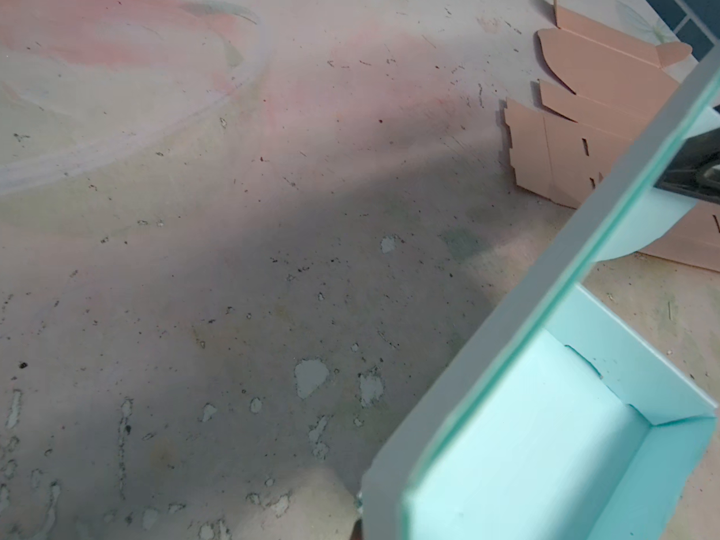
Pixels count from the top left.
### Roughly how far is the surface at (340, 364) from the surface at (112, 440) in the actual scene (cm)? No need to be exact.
12

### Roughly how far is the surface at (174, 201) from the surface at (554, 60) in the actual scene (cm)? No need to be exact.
40

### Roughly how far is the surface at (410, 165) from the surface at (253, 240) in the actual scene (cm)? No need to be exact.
13

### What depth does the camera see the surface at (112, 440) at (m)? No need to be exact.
0.18

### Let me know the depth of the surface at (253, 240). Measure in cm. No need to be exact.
25

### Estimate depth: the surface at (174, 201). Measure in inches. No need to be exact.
10

